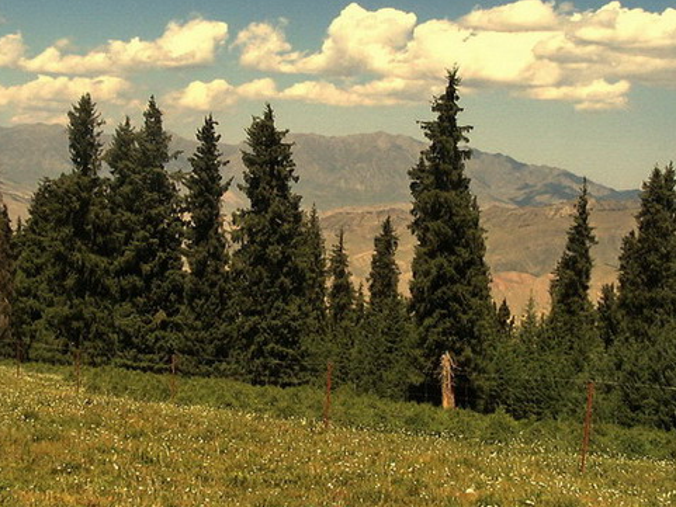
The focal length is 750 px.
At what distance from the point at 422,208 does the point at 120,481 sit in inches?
1204

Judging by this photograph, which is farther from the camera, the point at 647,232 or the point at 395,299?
the point at 395,299

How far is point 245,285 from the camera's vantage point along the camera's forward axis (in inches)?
2040

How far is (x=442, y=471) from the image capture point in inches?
689

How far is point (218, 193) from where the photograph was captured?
54834mm

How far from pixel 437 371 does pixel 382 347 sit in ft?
84.0

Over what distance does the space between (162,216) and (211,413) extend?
3152 centimetres

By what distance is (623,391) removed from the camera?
147ft

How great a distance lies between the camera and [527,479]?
17.5m

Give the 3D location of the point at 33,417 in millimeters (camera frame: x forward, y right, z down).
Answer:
(20127, -8309, 4477)

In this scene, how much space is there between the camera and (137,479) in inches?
578

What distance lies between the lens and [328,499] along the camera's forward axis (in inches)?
564

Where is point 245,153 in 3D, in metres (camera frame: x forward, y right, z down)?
(51.04, -6.36, -6.82)

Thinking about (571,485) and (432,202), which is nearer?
(571,485)

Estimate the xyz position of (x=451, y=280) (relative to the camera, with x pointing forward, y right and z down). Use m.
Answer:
(42.97, 6.48, 1.53)

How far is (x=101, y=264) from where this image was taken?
5435 centimetres

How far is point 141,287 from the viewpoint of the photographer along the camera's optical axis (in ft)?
180

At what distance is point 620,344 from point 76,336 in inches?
1583

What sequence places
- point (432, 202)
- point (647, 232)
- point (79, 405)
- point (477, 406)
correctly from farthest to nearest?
point (647, 232), point (477, 406), point (432, 202), point (79, 405)

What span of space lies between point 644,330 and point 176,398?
137 ft

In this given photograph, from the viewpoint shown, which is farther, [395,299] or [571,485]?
[395,299]

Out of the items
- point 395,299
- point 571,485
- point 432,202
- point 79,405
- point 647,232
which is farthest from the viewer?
point 395,299

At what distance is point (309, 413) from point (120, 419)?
414 inches
